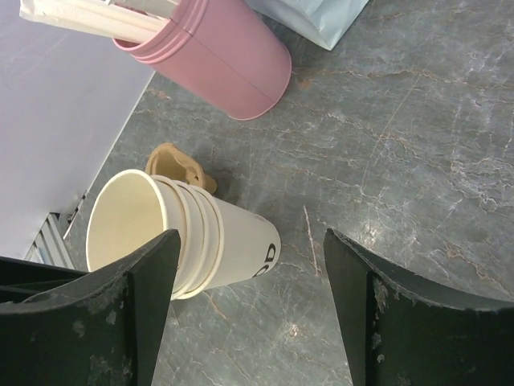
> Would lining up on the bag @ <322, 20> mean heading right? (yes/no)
Yes.
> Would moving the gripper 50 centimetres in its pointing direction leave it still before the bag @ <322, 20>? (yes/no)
No.
